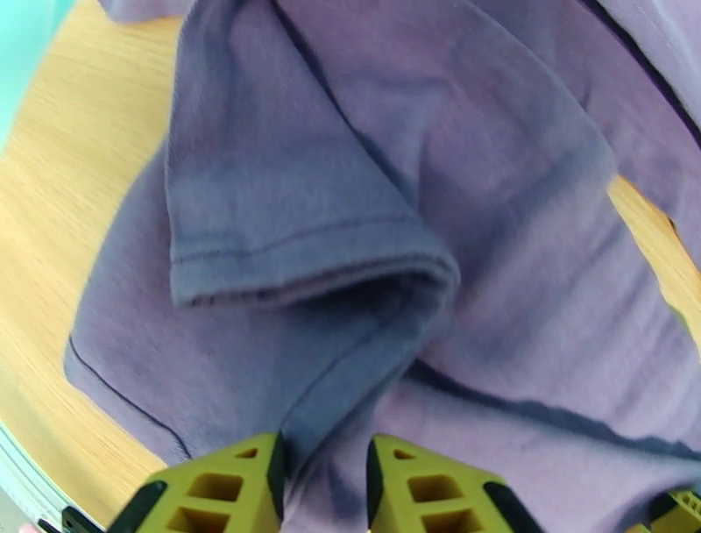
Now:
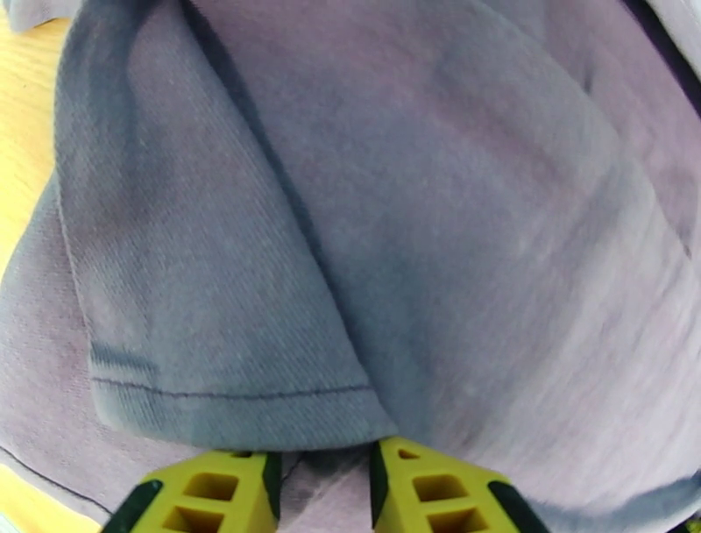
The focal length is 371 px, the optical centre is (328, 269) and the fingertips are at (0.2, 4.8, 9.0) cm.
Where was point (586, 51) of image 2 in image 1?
[586, 71]
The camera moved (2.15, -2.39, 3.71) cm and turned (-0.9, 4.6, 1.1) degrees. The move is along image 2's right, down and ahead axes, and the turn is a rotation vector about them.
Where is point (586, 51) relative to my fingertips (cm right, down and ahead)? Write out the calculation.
Same point in image 1: (586, 71)
Lens distortion: too large to triangulate
Estimated depth ≈ 7.7 cm
Right of the camera ≈ 8.3 cm
Down from the camera ≈ -7.0 cm
Offset = (right, down, depth) - fingertips = (8.3, -7.0, 7.7) - (0.2, 4.8, 9.0) = (8.1, -11.8, -1.3) cm
Is that point where the fingertips would close? no
